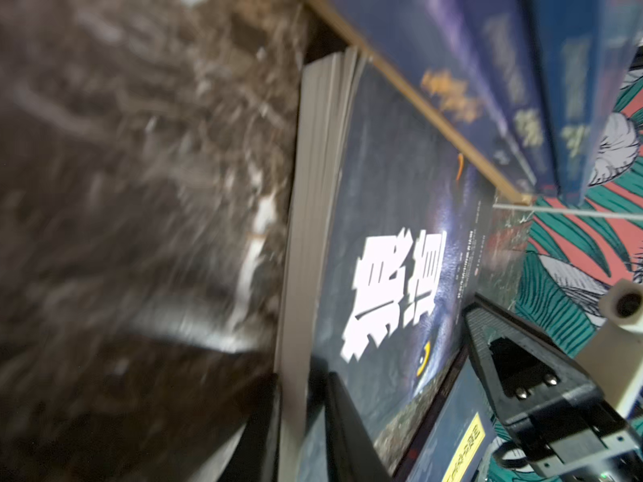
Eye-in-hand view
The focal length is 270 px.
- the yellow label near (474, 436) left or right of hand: right
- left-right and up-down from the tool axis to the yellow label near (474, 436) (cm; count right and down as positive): 20.1, 24.7
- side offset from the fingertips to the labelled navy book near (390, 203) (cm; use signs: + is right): 3.6
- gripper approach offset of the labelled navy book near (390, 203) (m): 0.037
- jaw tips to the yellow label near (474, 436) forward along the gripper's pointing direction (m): 0.116
